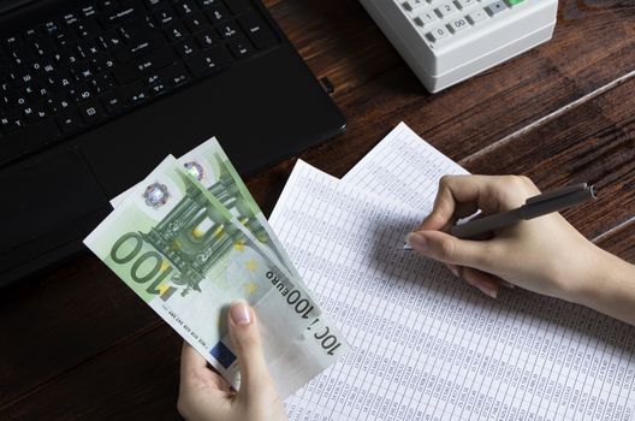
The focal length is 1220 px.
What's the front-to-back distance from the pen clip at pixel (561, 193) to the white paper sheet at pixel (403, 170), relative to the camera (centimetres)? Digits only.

12.0

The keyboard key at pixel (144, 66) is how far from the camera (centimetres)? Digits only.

86.5

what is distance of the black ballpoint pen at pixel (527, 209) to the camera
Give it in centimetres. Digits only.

76.5

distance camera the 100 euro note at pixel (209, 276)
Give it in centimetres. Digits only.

75.9

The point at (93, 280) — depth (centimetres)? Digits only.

83.2

